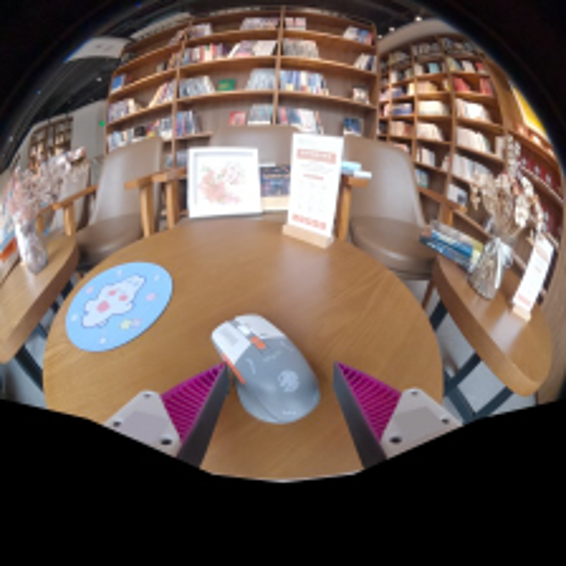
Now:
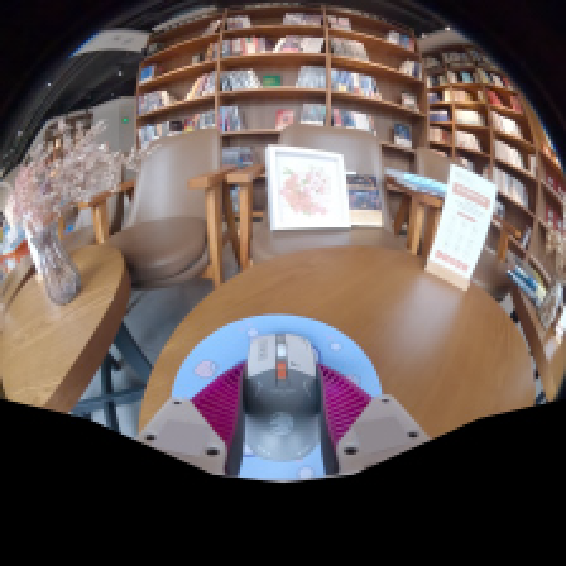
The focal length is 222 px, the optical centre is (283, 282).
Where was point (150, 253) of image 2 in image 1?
[99, 241]
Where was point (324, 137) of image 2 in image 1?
[247, 135]
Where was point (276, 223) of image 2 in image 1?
[193, 212]
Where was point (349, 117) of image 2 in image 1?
[296, 115]
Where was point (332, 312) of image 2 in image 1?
[170, 260]
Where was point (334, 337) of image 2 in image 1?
[160, 273]
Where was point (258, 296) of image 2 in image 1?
[134, 255]
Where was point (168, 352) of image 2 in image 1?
[79, 285]
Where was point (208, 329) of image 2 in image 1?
[100, 273]
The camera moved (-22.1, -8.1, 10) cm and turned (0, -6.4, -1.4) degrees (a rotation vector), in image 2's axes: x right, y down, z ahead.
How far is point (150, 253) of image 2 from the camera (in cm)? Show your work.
Same point in image 1: (99, 241)
Lens distortion: too large to triangulate
Depth ≈ 59.1 cm
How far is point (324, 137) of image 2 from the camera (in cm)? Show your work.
Same point in image 1: (247, 135)
Lens distortion: too large to triangulate
Depth ≈ 77.8 cm
